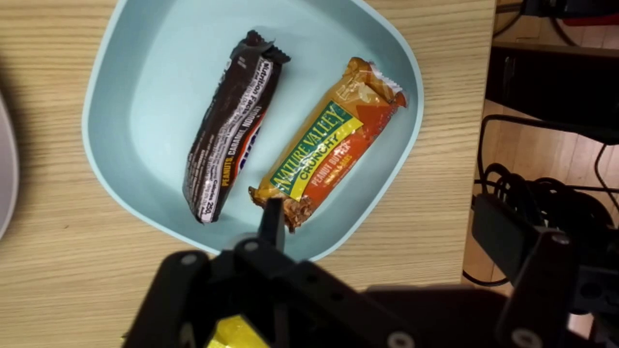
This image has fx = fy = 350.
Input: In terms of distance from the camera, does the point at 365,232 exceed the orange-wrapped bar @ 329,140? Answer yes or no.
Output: yes
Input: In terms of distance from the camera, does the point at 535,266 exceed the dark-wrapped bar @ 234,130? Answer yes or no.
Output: no
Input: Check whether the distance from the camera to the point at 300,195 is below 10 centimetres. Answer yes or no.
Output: no
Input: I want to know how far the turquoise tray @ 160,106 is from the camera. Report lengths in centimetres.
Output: 23.6 centimetres
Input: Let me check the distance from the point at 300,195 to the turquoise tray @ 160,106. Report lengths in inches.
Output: 4.4 inches
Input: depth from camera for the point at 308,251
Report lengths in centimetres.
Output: 25.2 centimetres
